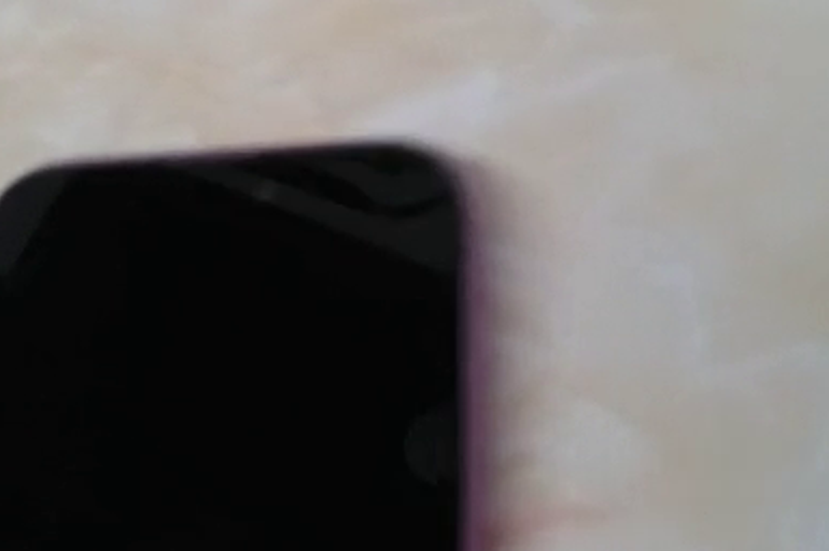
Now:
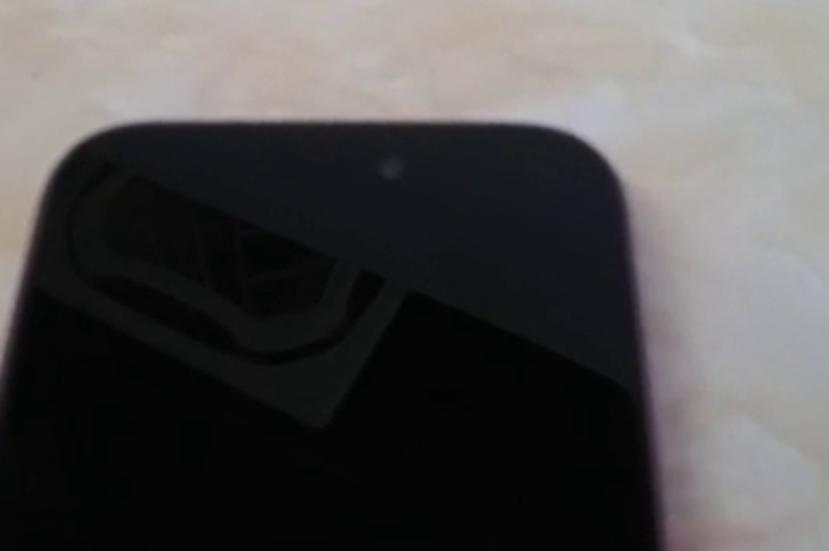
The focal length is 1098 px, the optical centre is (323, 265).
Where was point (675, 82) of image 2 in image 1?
[552, 58]
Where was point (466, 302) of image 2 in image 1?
[323, 315]
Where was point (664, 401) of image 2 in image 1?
[512, 388]
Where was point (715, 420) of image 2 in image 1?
[559, 404]
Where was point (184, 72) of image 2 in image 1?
[104, 99]
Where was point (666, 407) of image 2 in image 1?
[513, 394]
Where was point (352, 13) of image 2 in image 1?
[252, 21]
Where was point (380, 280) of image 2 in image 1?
[248, 301]
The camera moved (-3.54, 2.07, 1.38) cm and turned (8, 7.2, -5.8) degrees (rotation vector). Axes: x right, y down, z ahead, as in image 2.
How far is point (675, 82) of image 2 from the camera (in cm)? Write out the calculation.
Match in image 1: (552, 58)
Lens distortion: too large to triangulate
Estimated depth ≈ 15.3 cm
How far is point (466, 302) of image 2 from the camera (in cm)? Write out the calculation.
Match in image 1: (323, 315)
Lens distortion: small
Without the rotation = (323, 315) rotated by (-8, -7.2, 5.8) degrees = (170, 464)
Disparity in x = 170 − 466 = -296 px
Pixels from centre = 170 − 323 = -153 px
Depth = (focal length × move right − pixels from centre × move ahead) / disparity = (1098 × (-3.54) − (-153) × 1.38) / (-296) = (-3886.92 − (-211.14)) / (-296) = -3675.78 / (-296) = 12.4 cm
